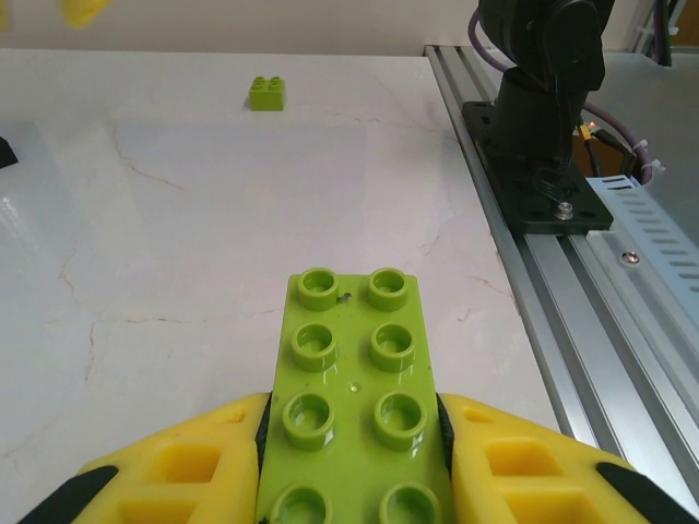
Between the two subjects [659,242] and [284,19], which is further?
[284,19]

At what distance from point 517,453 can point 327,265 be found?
0.655ft

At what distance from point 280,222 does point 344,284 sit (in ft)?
0.658

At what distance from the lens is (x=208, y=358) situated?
8.32 inches

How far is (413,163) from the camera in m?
0.354

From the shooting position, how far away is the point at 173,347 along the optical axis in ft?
0.708

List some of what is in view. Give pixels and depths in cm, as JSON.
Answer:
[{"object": "desk", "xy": [164, 240], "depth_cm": 27.7}, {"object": "lime lego brick", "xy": [352, 404], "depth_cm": 7.9}]

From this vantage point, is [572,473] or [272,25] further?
[272,25]

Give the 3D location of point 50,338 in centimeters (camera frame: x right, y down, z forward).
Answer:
(-15.4, 4.0, 21.8)

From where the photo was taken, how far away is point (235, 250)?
271 millimetres

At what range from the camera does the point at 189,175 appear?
33.5 centimetres

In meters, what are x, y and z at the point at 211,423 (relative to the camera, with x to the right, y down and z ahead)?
(-0.025, 0.030, 0.078)

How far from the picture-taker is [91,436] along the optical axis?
182 mm

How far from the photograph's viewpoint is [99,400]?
0.194m

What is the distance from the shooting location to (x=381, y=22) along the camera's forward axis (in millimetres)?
573

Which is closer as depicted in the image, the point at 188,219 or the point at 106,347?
the point at 106,347

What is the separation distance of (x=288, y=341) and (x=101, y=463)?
0.039 meters

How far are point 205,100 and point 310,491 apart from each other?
0.446 m
